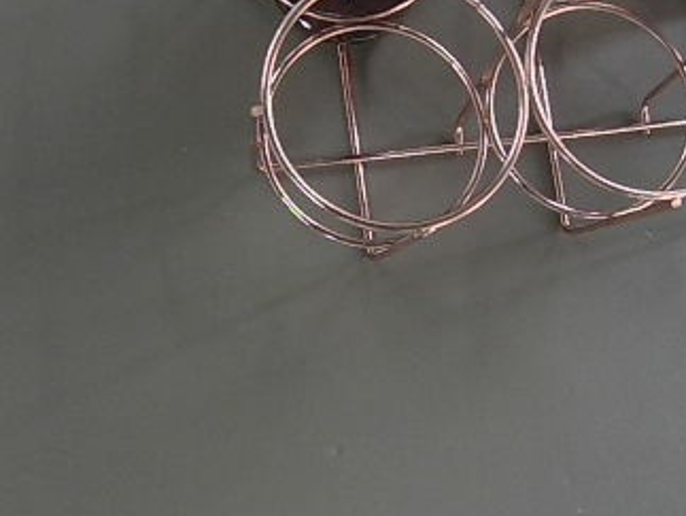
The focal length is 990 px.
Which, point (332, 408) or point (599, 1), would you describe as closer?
point (332, 408)

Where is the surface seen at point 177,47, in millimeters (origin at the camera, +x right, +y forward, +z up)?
(-70, 420, 89)

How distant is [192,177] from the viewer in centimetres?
41.6

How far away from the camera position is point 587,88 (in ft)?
1.441

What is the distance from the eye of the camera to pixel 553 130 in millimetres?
434

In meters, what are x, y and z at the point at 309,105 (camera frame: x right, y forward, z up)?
(-0.014, 0.424, 0.066)

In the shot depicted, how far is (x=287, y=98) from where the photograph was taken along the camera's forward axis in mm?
423

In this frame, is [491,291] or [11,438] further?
[491,291]

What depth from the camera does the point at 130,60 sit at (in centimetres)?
41.7

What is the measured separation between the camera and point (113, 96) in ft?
1.362

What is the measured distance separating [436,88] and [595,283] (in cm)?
11.1

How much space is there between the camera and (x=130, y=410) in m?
0.405

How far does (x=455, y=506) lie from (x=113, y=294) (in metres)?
0.166

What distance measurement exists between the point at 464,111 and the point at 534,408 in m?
0.132

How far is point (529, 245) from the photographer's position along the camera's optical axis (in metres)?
0.429

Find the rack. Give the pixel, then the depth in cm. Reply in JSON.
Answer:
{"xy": [578, 105], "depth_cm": 43.8}

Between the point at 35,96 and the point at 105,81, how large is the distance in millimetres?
28
